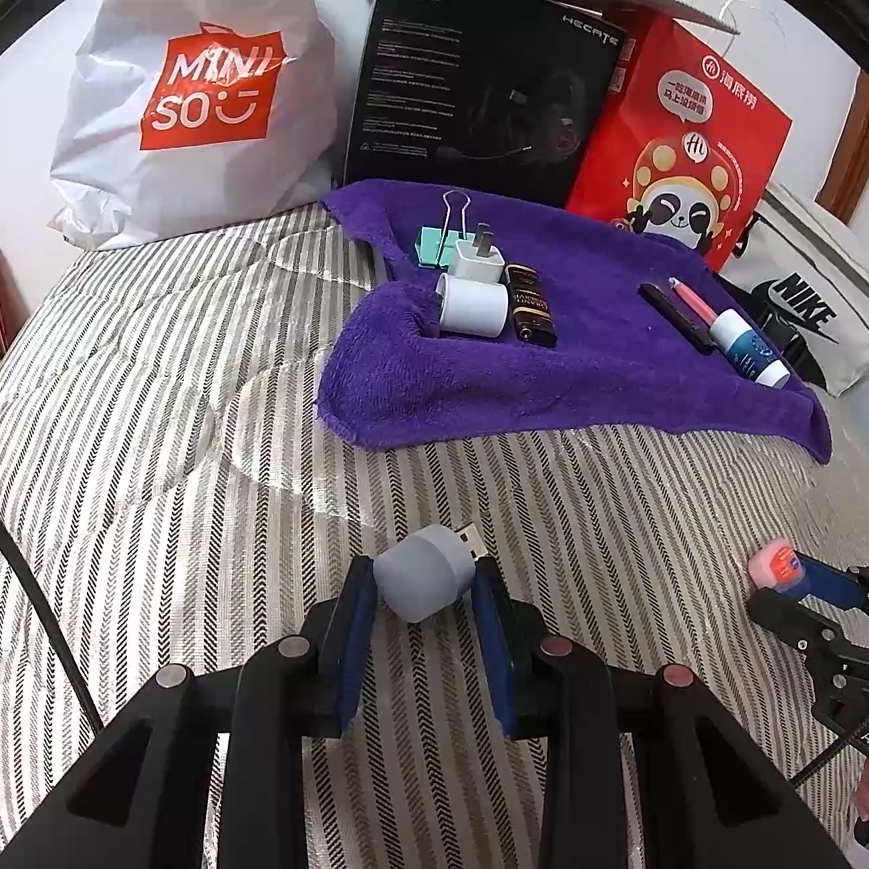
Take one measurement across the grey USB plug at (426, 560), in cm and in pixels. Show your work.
Actual size ≈ 2.3 cm
Endpoints: (411, 533), (451, 604)
Size in pixels = √((451 − 411)² + (604 − 533)²) = 81 px
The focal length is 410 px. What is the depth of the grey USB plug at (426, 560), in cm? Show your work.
Depth = focal length × actual size / size in pixels = 410 × 2.3 / 81 = 11.6 cm
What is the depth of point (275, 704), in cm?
6.1
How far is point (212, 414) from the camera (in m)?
0.153
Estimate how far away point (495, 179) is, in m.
0.295
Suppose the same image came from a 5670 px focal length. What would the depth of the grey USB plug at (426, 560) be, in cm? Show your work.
Depth = focal length × actual size / size in pixels = 5670 × 2.3 / 81 = 161.0 cm
